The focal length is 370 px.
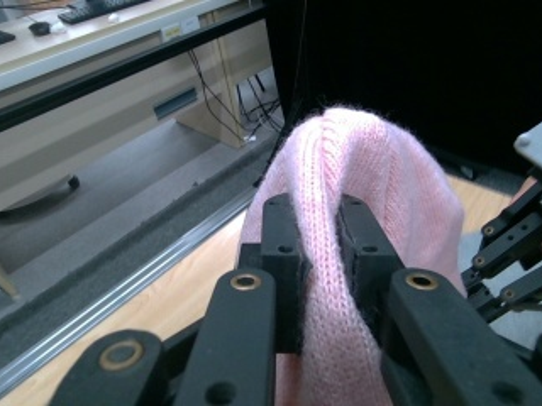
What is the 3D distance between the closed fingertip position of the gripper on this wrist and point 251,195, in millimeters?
1493

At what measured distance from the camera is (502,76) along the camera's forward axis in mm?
1231

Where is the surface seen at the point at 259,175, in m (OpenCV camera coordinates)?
(-0.050, -0.129, 1.702)

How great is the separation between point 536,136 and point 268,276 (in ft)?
0.647

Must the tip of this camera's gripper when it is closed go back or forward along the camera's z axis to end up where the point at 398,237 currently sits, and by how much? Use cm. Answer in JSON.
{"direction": "forward", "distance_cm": 2.8}

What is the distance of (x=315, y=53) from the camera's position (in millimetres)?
1508

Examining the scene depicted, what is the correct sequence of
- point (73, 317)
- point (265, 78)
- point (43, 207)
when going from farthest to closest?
point (265, 78), point (43, 207), point (73, 317)

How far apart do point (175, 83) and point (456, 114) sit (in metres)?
1.130

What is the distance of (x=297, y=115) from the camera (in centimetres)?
162.8

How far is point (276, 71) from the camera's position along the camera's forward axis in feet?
5.332

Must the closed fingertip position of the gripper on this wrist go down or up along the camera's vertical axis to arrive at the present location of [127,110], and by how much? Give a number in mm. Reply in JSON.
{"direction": "up", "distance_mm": 361}

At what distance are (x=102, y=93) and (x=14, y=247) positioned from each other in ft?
2.559

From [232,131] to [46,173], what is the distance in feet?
2.831

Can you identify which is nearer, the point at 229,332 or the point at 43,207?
the point at 229,332

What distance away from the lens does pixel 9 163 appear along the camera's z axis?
1.188 metres

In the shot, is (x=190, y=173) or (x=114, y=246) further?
(x=190, y=173)

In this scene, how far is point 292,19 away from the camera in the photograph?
1.418 m

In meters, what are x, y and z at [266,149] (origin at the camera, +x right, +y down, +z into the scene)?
(-0.021, -0.269, 1.855)

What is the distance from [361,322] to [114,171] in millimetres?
1970

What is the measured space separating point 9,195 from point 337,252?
1.441 meters

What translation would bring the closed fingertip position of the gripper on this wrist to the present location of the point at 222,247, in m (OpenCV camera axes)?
(-0.089, 0.066, 0.489)

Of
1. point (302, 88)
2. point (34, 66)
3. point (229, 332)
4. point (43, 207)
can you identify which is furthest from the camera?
point (43, 207)

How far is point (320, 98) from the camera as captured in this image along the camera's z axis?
165.7 centimetres

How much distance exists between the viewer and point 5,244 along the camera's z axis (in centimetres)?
155.7

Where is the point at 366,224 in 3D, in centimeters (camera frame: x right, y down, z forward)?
(2.5, 0.5, 9.4)

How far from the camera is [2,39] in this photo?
1238mm

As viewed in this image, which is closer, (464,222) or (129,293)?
(464,222)
